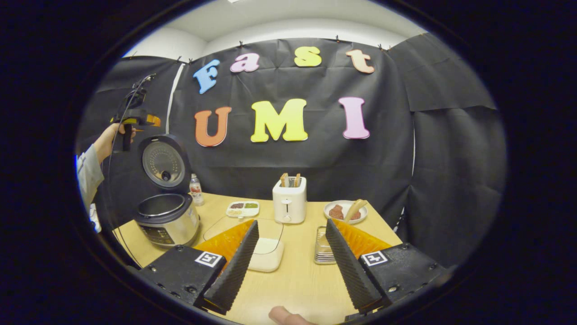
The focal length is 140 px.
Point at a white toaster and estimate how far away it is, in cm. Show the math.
Pixel: (289, 197)
Endpoints: (272, 200), (306, 200)
Size in pixels = 306 - 272 = 34 px
Actual size ~ 12.9 cm
Depth = focal length * actual size / size in pixels = 140 * 12.9 / 34 = 53.1 cm
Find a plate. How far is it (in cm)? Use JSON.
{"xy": [345, 203], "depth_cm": 68.1}
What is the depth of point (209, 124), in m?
0.836
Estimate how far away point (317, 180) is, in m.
0.837
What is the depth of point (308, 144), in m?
0.823
